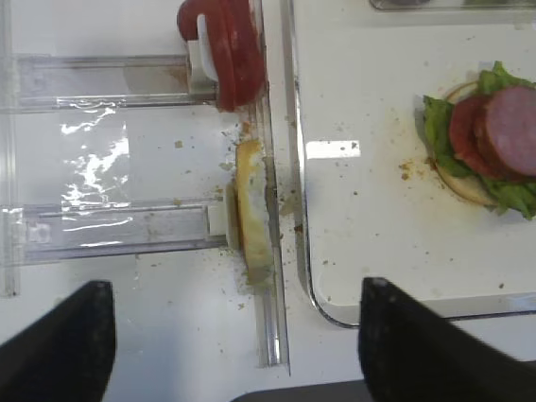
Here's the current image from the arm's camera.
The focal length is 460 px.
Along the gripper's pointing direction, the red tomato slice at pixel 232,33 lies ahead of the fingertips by 19.3 centimetres.
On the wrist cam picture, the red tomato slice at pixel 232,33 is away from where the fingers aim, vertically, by 6.4 centimetres up.
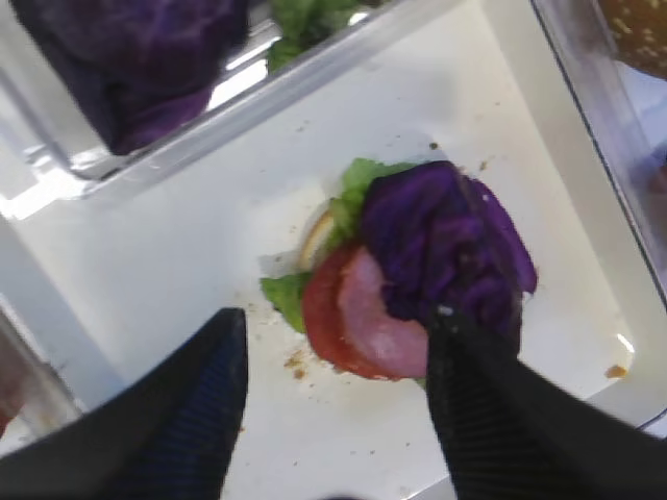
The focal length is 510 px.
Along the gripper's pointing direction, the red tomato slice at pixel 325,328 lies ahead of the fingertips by 7.8 centimetres.
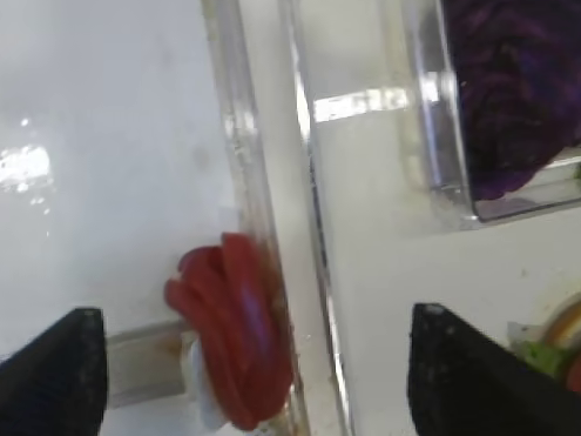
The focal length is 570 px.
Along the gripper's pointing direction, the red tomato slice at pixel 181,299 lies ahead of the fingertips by 11.8 centimetres.
